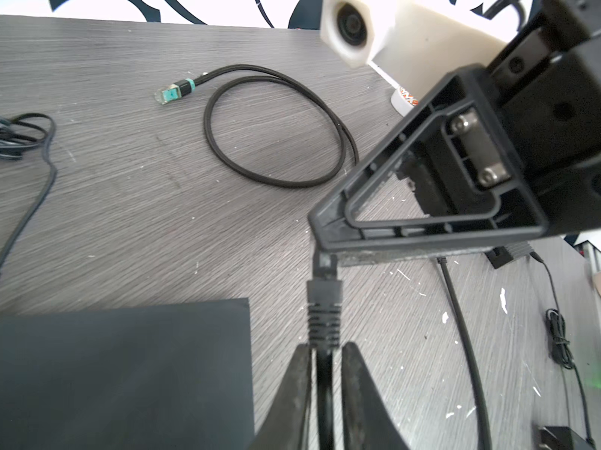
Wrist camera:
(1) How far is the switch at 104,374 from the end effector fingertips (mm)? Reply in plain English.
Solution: The switch at 104,374 is 113mm away.
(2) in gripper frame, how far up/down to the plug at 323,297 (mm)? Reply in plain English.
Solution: Go 22mm up.
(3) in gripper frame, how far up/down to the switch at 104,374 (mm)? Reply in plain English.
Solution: Shift 33mm down.
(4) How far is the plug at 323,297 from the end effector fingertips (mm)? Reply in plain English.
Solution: The plug at 323,297 is 23mm away.
